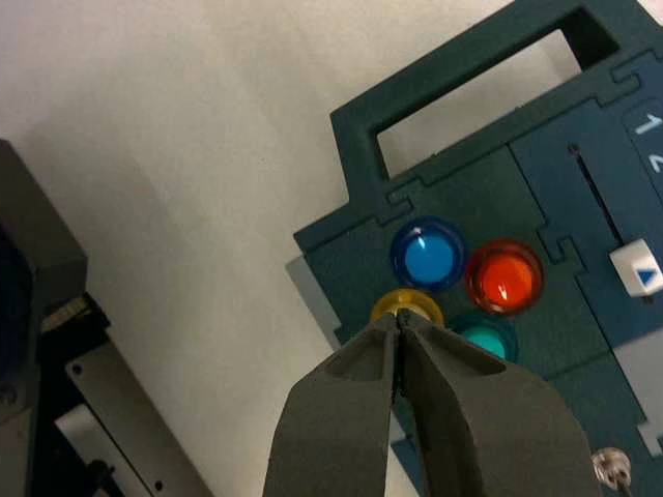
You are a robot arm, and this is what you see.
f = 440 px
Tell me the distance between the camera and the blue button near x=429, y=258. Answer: 0.185 metres
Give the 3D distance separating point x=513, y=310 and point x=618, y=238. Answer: 0.054 metres
